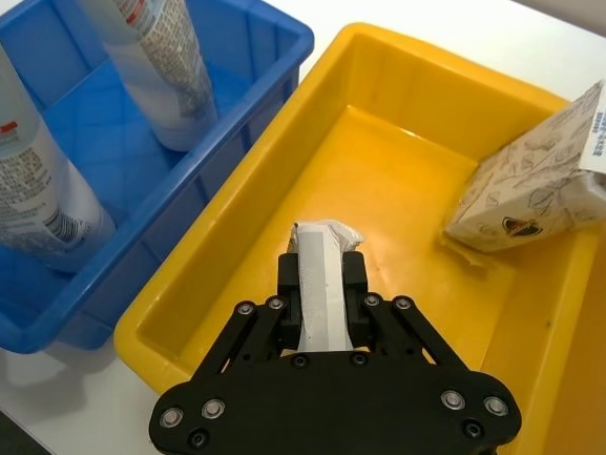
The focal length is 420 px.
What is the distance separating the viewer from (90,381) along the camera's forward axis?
0.785ft

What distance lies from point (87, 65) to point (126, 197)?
0.125 meters

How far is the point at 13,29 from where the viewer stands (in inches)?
10.55

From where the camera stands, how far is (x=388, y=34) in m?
0.264

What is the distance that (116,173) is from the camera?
11.76 inches

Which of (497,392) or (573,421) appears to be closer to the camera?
(497,392)

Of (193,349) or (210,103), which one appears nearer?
(193,349)

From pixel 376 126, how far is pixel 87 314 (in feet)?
0.766

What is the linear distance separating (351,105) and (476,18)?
0.488ft

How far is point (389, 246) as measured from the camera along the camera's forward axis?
27.6 cm

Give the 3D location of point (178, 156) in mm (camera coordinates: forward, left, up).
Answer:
(303, 92, 53)

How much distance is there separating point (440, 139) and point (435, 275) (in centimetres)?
10.4

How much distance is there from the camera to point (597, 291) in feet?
0.731

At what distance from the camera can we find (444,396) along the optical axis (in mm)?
111

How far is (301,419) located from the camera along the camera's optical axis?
4.22 inches

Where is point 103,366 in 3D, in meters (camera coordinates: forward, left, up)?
(0.243, 0.118, -0.082)
